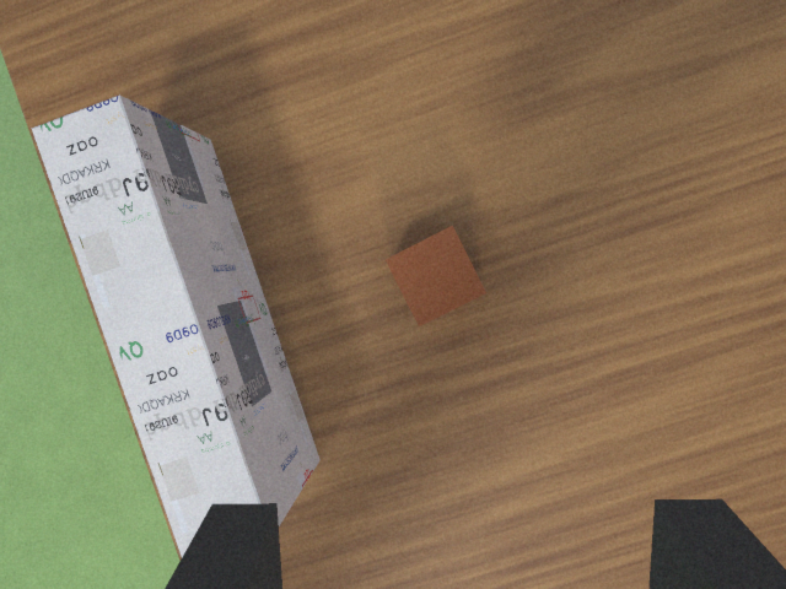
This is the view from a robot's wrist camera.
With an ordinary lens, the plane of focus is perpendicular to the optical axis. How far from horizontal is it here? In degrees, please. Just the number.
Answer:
6
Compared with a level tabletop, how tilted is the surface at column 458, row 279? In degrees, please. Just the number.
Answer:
0
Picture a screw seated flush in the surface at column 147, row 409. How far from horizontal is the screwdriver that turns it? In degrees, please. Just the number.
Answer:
90
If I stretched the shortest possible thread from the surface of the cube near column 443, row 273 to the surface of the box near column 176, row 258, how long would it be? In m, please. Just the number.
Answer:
0.079
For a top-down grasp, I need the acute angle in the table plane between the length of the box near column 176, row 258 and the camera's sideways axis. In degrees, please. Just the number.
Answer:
71
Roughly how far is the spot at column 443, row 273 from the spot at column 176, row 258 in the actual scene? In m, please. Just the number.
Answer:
0.134
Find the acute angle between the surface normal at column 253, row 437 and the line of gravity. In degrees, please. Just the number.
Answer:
90
